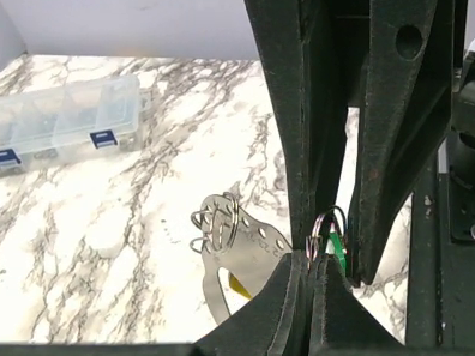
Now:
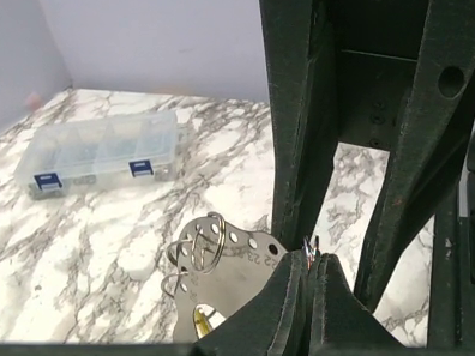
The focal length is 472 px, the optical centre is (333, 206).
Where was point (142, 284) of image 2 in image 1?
[112, 262]
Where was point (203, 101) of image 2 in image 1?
[167, 62]
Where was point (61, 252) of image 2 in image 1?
[25, 232]
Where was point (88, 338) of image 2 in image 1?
[59, 322]
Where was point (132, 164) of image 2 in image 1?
[93, 135]
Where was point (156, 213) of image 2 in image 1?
[123, 186]
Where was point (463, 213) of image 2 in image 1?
[442, 169]
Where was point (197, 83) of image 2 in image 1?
[160, 42]
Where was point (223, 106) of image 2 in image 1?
[189, 66]
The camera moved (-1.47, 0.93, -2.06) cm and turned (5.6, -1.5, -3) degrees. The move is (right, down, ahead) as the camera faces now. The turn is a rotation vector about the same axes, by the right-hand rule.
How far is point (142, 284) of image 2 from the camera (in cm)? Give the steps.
In image 1: (112, 262)
Lens distortion: small
Without the rotation = (112, 262) rotated by (-5.6, 1.5, 3) degrees = (120, 297)
Disparity in x = 120 − 142 = -22 px
Pixels from centre = 120 − 333 = -213 px
Depth = (focal length × move right − pixels from centre × move ahead) ÷ disparity = (472 × (-1.47) − (-213) × (-2.06)) ÷ (-22) = (-693.84 − 438.78) ÷ (-22) = -1132.62 ÷ (-22) = 51.5 cm
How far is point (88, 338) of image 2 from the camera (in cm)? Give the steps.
In image 1: (59, 322)
Lens distortion: small
Without the rotation = (59, 322) rotated by (-5.6, 1.5, 3) degrees = (61, 356)
Disparity in x = 61 − 88 = -27 px
Pixels from centre = 61 − 333 = -272 px
Depth = (focal length × move right − pixels from centre × move ahead) ÷ disparity = (472 × (-1.47) − (-272) × (-2.06)) ÷ (-27) = (-693.84 − 560.32) ÷ (-27) = -1254.16 ÷ (-27) = 46.5 cm
